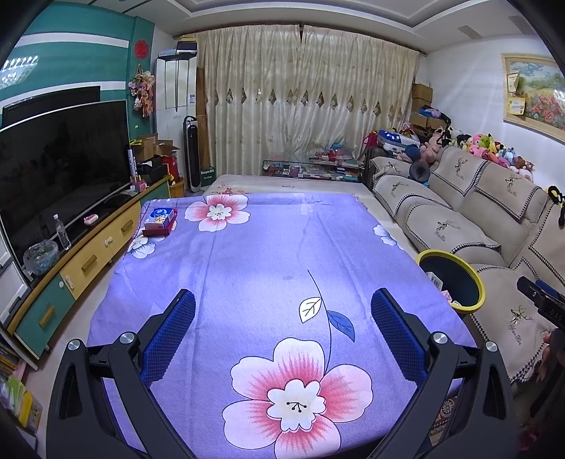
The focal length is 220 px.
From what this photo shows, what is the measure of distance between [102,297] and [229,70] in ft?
9.410

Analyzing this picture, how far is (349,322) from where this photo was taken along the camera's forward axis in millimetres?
280

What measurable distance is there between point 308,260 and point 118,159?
6.599ft

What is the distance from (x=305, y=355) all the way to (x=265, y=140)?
2912mm

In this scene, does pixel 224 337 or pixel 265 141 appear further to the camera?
pixel 265 141

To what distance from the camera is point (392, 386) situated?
18.8 cm

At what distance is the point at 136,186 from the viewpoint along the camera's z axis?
64.02 inches

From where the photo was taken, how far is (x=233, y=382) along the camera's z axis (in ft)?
0.652

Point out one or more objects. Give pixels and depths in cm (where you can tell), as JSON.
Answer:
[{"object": "bin", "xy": [452, 282], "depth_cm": 48.6}, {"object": "large dark television", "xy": [60, 170]}]

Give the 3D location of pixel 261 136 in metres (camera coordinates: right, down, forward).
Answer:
(-0.258, -1.293, 2.723)

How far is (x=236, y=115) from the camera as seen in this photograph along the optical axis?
254.5 centimetres

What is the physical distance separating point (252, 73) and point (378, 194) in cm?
216.8

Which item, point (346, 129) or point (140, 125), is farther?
point (346, 129)

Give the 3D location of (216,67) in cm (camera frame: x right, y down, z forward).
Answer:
(-85.2, -219.1, 218.8)

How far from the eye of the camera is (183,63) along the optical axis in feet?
5.865

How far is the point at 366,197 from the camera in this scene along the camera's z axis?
2148 millimetres

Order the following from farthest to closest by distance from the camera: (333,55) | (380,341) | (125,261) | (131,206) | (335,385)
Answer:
(333,55), (131,206), (125,261), (380,341), (335,385)

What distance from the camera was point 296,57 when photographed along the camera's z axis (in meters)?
2.127
